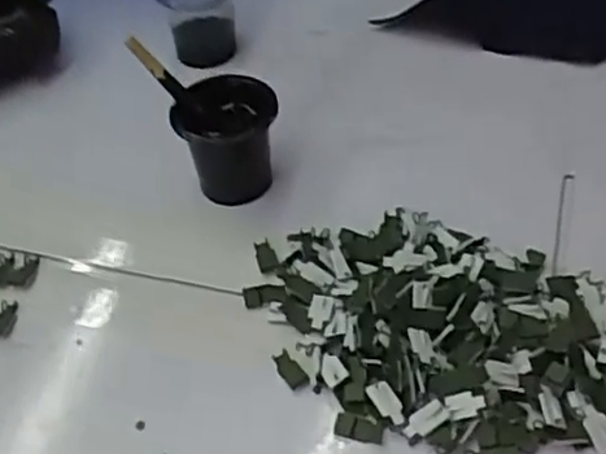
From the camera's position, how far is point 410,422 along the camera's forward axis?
0.793 feet

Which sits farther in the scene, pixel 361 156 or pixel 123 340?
pixel 361 156

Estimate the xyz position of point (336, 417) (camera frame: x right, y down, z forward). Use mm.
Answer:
(10, 56, 247)

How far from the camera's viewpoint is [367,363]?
0.831ft

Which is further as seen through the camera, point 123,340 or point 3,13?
point 3,13

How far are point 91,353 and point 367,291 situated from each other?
93mm

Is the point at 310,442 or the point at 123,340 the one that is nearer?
the point at 310,442

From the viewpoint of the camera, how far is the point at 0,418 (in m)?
0.26

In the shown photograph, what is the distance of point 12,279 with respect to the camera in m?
0.29

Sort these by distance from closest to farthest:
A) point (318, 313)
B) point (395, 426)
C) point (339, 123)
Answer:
point (395, 426) → point (318, 313) → point (339, 123)

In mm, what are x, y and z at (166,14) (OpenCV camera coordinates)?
(-59, -92, 367)

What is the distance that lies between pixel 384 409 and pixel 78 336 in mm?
105

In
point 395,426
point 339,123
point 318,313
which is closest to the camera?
point 395,426

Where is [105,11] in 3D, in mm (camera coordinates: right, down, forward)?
(-93, -101, 394)

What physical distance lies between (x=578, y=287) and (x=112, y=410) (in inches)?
5.97

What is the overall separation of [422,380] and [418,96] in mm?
162

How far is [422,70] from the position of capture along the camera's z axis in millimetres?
371

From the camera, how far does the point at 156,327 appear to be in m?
0.28

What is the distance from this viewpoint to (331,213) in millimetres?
393

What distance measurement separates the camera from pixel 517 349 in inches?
10.00

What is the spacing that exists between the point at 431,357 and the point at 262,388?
0.173ft

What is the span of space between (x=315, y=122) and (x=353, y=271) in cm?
11.3

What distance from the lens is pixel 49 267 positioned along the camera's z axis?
0.30 meters
